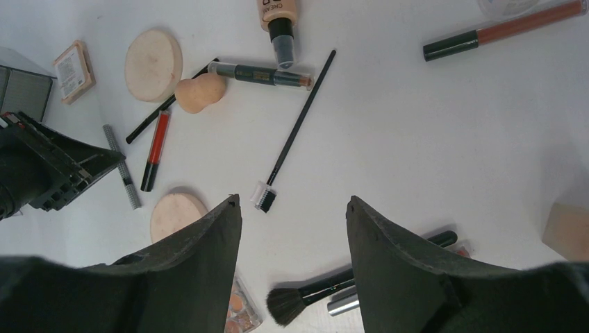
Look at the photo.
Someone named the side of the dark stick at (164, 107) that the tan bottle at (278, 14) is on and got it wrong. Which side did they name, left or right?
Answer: left
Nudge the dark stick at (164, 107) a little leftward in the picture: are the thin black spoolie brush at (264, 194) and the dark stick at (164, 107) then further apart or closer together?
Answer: further apart
